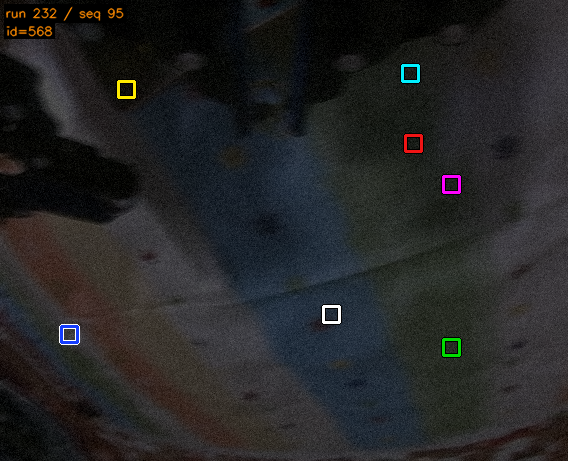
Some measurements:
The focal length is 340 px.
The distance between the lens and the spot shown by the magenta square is 9 in.
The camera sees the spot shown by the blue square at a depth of 18 in.
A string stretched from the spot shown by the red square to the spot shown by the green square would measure 9 in.
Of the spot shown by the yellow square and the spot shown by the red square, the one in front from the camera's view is the spot shown by the yellow square.
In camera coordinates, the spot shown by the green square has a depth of 12 in.
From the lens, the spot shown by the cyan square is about 7 in away.
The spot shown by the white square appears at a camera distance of 12 in.
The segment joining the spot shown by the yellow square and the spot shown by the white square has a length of 10 in.
